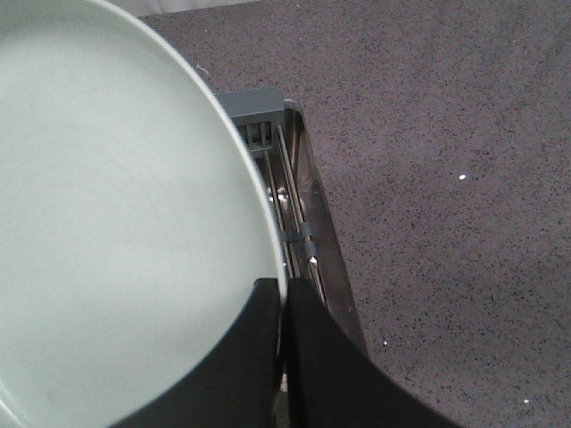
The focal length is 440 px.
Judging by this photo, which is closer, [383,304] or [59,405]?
[59,405]

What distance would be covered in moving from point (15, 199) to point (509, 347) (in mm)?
373

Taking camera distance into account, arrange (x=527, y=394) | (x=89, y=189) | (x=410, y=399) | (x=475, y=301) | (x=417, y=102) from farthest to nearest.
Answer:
(x=417, y=102)
(x=475, y=301)
(x=527, y=394)
(x=89, y=189)
(x=410, y=399)

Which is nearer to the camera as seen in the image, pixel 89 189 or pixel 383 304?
pixel 89 189

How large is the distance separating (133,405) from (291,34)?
0.50 metres

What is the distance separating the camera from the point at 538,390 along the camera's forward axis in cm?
35.8

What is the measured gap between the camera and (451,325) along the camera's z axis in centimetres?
38.4

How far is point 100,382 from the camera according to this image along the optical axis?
16.6 centimetres

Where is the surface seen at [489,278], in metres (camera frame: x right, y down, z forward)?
(0.179, 0.068, 0.404)

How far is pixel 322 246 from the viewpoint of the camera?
0.43 meters

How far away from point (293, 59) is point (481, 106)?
22.3 centimetres

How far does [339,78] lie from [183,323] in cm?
43.1

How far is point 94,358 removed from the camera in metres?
0.17

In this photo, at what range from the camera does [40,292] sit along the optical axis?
0.560 feet

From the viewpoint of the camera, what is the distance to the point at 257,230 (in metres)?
0.14

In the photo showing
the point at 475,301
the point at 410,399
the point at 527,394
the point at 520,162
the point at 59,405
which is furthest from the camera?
the point at 520,162

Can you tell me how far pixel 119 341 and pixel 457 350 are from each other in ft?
0.99

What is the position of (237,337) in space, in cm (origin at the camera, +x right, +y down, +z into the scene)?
(-1.0, 2.6, 8.6)

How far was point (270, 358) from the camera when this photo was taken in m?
0.08

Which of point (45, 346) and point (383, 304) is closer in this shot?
point (45, 346)

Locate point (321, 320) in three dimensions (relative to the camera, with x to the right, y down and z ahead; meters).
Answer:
(0.007, 0.025, 0.094)

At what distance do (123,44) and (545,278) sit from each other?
40.0 cm

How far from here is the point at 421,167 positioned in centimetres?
46.4
